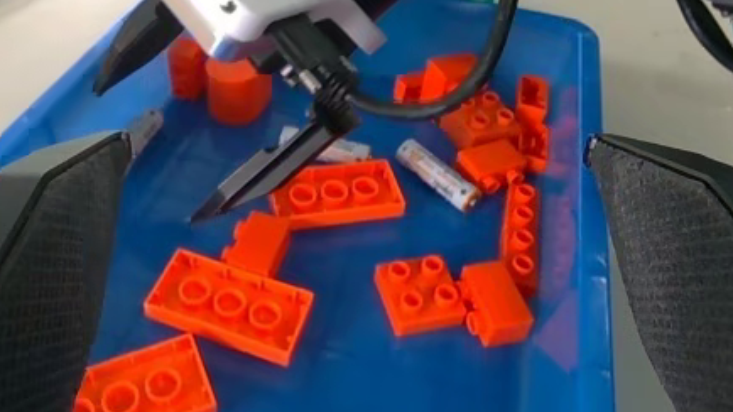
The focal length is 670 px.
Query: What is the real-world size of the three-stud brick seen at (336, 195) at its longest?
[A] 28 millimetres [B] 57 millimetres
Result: B
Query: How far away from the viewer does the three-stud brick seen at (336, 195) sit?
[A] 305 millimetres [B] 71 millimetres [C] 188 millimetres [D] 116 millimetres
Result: A
